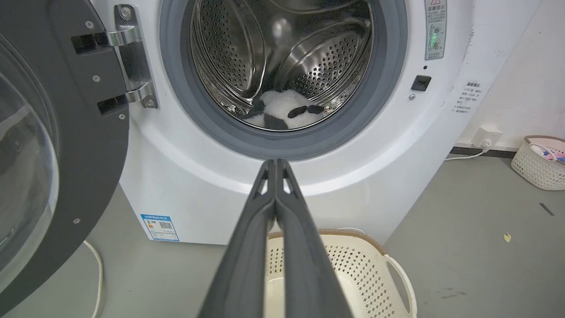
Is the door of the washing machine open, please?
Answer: Yes, the washing machine's door is open.
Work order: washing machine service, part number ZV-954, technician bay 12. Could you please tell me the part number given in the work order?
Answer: ZV-954
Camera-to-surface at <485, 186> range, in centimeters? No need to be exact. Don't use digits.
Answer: eighty-six centimetres
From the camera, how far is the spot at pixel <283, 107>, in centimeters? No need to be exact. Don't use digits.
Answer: fifty-three centimetres
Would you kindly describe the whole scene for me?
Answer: A white front-loading machine stands on a grey floor with its round door swung open, and a soft white and dark item lies in its metal drum. A dark gripper points towards it from the bottom of the view, above a cream basket with holes in its sides. Another light-coloured basket sits by the wall on the right.
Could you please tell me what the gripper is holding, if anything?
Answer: Nothing; it's empty.
